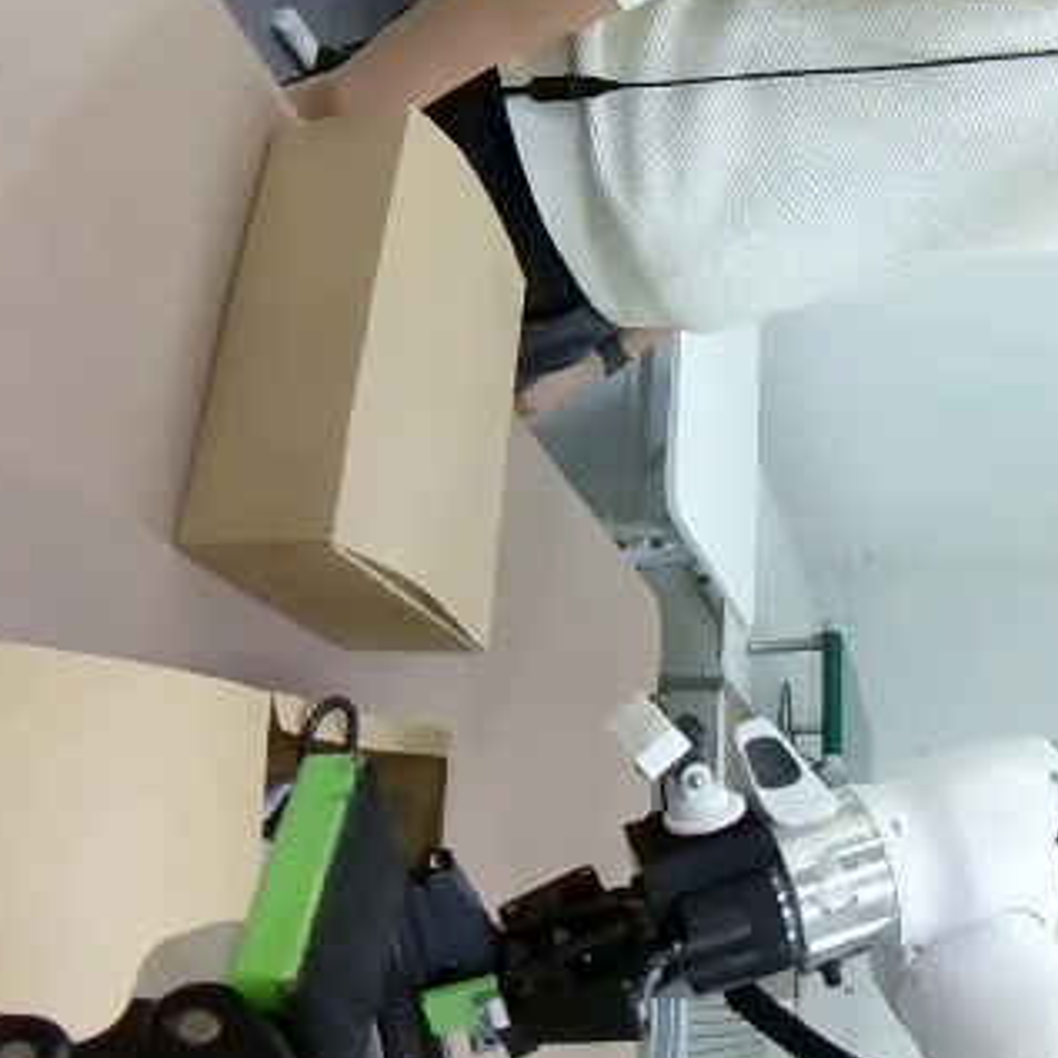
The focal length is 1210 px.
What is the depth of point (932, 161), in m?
0.880
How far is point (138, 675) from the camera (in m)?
0.379
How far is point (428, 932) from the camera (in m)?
0.527
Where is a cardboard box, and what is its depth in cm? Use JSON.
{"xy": [348, 472], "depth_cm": 52.3}
